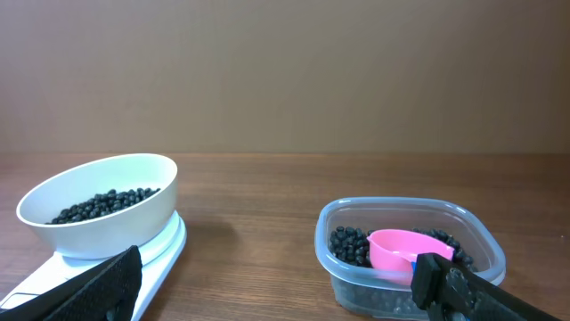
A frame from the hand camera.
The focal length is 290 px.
From the viewpoint of this photo, the spot at column 478, row 199 is forty-four centimetres away.
The spot at column 147, row 289 has a depth from the camera of thirty centimetres.
In camera coordinates, the spot at column 353, row 174 has a depth of fifty-four centimetres.
Between the spot at column 250, row 148 and the spot at column 110, row 195, the one closer to the camera is the spot at column 110, row 195.
The spot at column 353, row 33 appears at a camera distance of fifty-two centimetres.
The spot at column 448, row 157 appears at a camera distance of fifty-eight centimetres.
The spot at column 353, row 174 and the spot at column 448, row 157 sit about twenty-one centimetres from each other.
